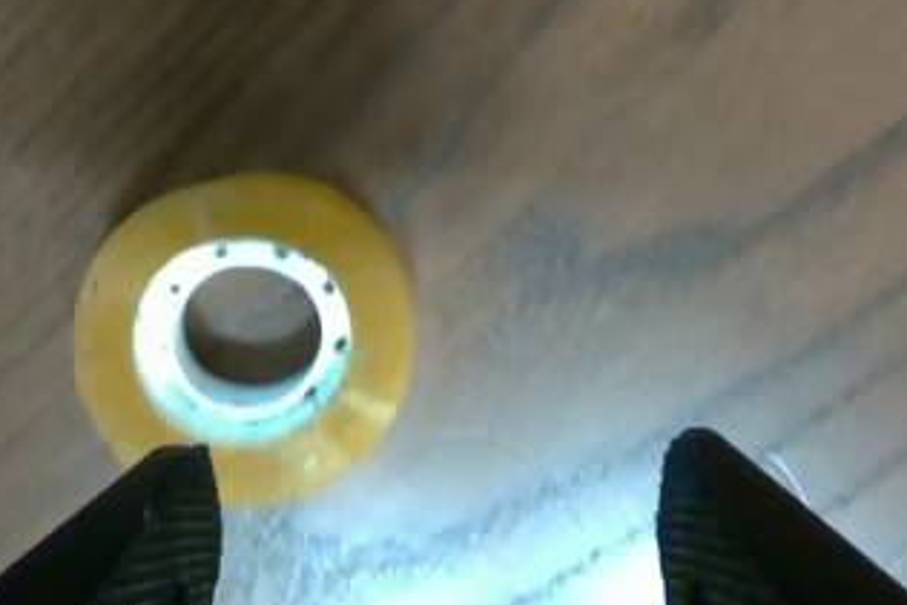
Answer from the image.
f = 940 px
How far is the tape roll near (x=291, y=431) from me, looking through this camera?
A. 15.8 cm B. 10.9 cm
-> A.
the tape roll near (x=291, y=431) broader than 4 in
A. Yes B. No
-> B.
